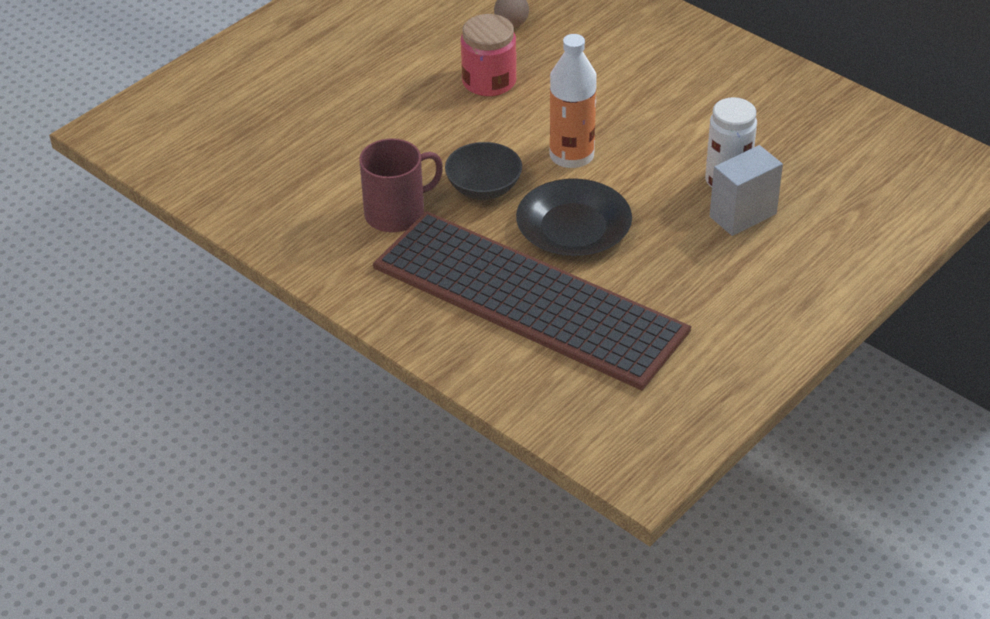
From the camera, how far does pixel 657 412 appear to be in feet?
7.642

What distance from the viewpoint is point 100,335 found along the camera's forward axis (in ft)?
11.135

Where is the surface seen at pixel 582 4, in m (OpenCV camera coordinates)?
(0.143, -0.502, 2.974)

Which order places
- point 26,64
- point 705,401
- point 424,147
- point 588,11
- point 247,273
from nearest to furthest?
point 705,401
point 247,273
point 424,147
point 588,11
point 26,64

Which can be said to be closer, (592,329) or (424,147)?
(592,329)

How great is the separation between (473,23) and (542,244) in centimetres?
42.6

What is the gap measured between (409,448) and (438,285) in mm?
758

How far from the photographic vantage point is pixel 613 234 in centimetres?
255.5

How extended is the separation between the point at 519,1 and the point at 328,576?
0.991 metres

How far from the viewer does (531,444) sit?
2293mm

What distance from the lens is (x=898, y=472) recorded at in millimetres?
3126

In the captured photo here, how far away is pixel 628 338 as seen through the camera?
240.1 cm

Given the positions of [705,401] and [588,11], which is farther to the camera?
[588,11]

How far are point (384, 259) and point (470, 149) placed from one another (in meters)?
0.249

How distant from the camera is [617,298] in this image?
2455 millimetres

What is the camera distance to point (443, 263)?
251.0cm

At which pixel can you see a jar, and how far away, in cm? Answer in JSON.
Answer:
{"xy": [488, 55], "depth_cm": 274.1}

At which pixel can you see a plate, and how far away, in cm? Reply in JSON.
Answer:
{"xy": [574, 217], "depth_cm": 259.4}

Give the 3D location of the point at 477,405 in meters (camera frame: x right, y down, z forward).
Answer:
(-0.023, 0.124, 2.343)
